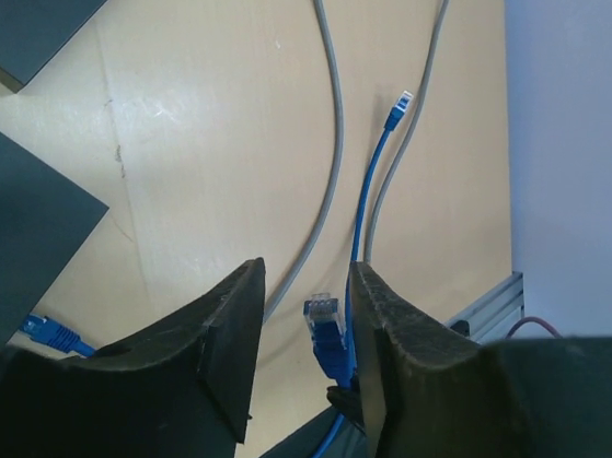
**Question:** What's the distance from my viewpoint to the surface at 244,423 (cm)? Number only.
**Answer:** 11.8

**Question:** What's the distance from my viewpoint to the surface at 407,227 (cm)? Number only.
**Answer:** 48.5

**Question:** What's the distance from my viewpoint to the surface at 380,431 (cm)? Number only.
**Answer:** 7.7

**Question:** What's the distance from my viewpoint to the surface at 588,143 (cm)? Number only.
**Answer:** 59.3

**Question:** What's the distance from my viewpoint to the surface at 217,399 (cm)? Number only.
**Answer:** 8.7

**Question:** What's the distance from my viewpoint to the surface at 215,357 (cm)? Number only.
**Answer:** 8.5

